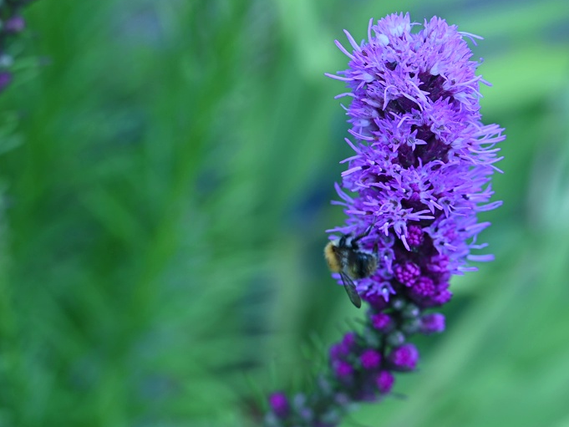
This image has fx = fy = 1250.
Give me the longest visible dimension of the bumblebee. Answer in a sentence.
At full length, the bumblebee measures close to 1.7 cm.
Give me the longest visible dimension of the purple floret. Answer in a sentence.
At full length, the purple floret measures close to 6.3 cm.
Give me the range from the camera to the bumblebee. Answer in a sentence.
The distance between the lens and the bumblebee is 28.9 cm.
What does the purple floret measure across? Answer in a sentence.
The purple floret is approximately 3.3 cm in width.
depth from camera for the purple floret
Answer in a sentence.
The purple floret has a depth from the camera of 27.4 cm.
